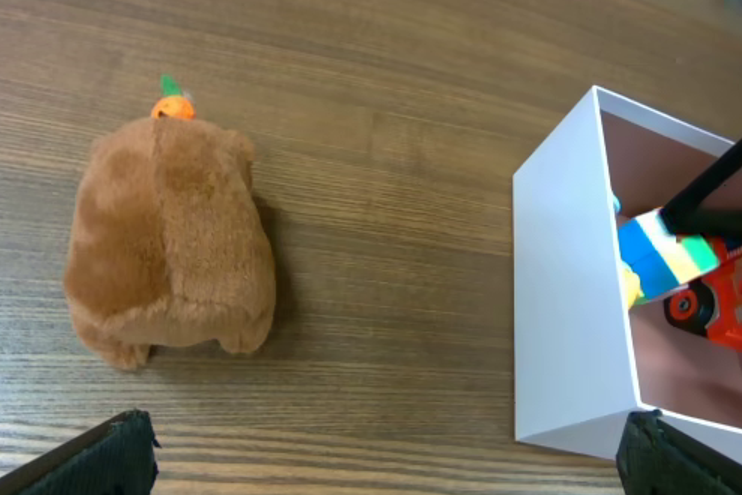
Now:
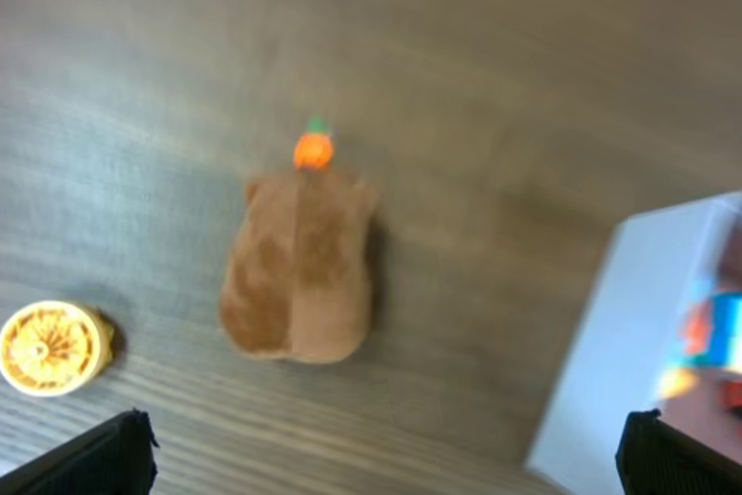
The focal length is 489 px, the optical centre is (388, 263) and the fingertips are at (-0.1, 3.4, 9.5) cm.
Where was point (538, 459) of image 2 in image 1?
[524, 429]
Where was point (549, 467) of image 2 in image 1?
[542, 431]
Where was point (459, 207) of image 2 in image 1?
[349, 182]
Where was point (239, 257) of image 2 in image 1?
[84, 189]
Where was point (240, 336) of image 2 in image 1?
[97, 293]
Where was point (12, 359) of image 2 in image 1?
out of view
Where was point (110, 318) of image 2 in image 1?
out of view
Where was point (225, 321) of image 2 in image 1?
[73, 281]
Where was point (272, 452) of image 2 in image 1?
out of view
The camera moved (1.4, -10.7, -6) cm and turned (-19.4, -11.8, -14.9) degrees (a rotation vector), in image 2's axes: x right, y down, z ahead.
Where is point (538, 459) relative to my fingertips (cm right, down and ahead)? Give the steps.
Match in image 1: (524, 429)
Lens distortion: small
With the camera's turn undone = (524, 429) rotated by (19.4, 11.8, 14.9) degrees = (599, 306)
Parallax in y = 306 - 459 = -153 px
Pixels from centre = 306 - 263 = 43 px
Depth = (focal length × move down - pixels from centre × move ahead) / parallax = (489 × (-10.7) - 43 × (-6)) / (-153) = (-5232.3 - (-258)) / (-153) = -4974.3 / (-153) = 32.5 cm
Right of the camera ≈ 10.1 cm
Down from the camera ≈ 13.2 cm
Offset = (right, down, depth) - fingertips = (10.1, 13.2, 32.5) - (-0.1, 3.4, 9.5) = (10.2, 9.8, 23.0) cm
Between the fingers? no
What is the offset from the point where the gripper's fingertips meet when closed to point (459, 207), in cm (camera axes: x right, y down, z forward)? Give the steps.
Match in image 1: (349, 182)
Lens distortion: small
With the camera's turn undone = (349, 182) rotated by (19.4, 11.8, 14.9) degrees = (501, -1)
Parallax in y = -1 - 207 = -208 px
Pixels from centre = -1 - 263 = -264 px
Depth = (focal length × move down - pixels from centre × move ahead) / parallax = (489 × (-10.7) - (-264) × (-6)) / (-208) = (-5232.3 - 1584) / (-208) = -6816.3 / (-208) = 32.8 cm
Right of the camera = (x - centre x) × depth / focal length = (459 - 388) × 32.8 / 489 = 4.8 cm
Down from the camera = (y - centre y) × depth / focal length = (207 - 263) × 32.8 / 489 = -3.8 cm
Offset = (right, down, depth) - fingertips = (4.8, -3.8, 32.8) - (-0.1, 3.4, 9.5) = (4.9, -7.2, 23.3) cm
Between the fingers? no
